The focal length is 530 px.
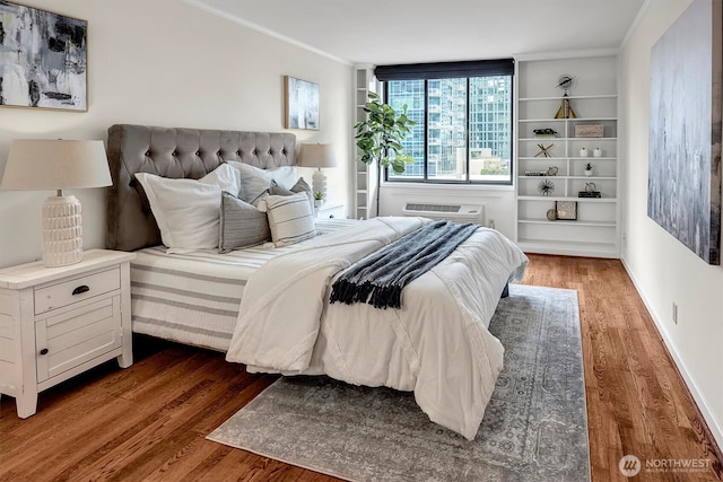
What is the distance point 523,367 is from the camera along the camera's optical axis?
9.48 ft

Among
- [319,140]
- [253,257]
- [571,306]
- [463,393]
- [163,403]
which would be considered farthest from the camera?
[319,140]

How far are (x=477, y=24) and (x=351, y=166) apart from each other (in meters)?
2.62

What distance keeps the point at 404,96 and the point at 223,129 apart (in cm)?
338

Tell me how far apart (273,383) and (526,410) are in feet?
4.06

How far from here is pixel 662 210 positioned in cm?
320

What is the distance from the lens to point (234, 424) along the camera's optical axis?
2293mm

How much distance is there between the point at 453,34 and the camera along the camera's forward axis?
4.94 meters

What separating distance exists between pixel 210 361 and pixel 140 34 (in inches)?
82.5

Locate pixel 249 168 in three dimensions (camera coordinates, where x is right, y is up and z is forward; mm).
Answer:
(-842, 541, 3959)

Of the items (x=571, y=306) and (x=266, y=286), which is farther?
(x=571, y=306)

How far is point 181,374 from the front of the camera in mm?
2844

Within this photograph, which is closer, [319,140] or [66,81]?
[66,81]

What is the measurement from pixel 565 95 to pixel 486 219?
5.52 ft

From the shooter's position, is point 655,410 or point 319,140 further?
point 319,140

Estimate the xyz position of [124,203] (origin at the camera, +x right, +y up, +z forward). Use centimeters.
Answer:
(-140, 22, 313)

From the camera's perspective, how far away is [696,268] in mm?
2525

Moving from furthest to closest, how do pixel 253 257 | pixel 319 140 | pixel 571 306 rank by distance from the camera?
1. pixel 319 140
2. pixel 571 306
3. pixel 253 257

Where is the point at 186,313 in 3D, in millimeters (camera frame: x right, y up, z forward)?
(-943, -391, 2855)

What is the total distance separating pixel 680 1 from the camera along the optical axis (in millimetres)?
2857

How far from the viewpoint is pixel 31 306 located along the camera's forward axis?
2336 millimetres

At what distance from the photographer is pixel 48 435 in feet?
7.29

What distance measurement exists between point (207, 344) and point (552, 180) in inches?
188
